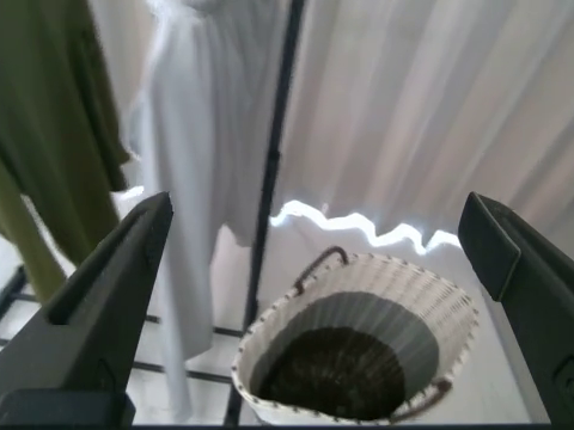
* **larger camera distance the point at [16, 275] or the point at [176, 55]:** The point at [16, 275].
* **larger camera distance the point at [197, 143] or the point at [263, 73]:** The point at [263, 73].
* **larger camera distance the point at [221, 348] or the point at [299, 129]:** The point at [299, 129].
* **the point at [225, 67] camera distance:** 48.3 cm.
